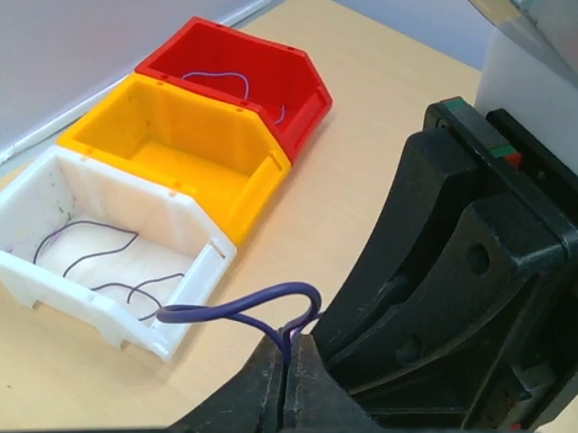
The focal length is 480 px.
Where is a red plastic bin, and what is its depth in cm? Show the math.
Pixel: (283, 78)
Edges: (174, 35), (321, 120)
Size in the image = sqrt((321 - 174)^2 + (120 - 35)^2) = 170 px
Real size: about 18.2 cm
Depth = focal length * real size / size in the image = 480 * 18.2 / 170 = 51.4 cm
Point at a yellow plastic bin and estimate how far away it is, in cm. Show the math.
Pixel: (209, 149)
Edges: (106, 98), (272, 194)
Size in the image = sqrt((272 - 106)^2 + (194 - 98)^2) = 192 px
Real size: about 18.6 cm
Depth = focal length * real size / size in the image = 480 * 18.6 / 192 = 46.5 cm
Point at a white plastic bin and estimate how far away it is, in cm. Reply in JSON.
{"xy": [67, 186], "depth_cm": 44.4}
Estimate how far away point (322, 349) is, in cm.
15.5
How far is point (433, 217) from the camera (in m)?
0.12
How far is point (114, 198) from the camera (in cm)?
43.4
